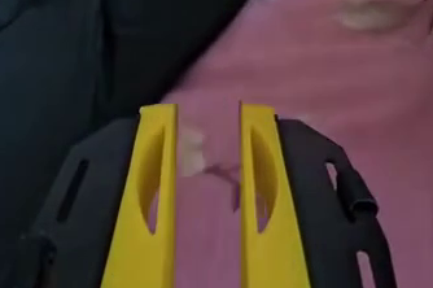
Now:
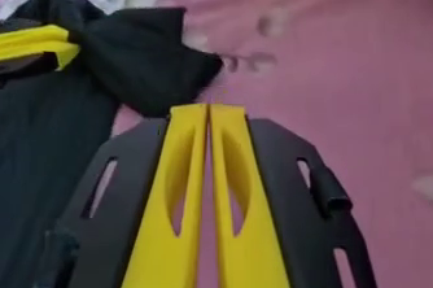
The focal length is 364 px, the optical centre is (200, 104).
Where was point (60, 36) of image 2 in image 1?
moved
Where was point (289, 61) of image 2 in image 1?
hidden
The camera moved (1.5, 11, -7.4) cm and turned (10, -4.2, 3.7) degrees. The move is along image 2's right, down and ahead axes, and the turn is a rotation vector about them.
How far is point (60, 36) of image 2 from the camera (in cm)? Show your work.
Same point in image 1: it moved, so can't triangulate
Depth by eye ≈ 28.0 cm
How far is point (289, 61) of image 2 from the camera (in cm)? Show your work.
Same point in image 1: hidden, so can't triangulate
Depth by eye ≈ 23.7 cm
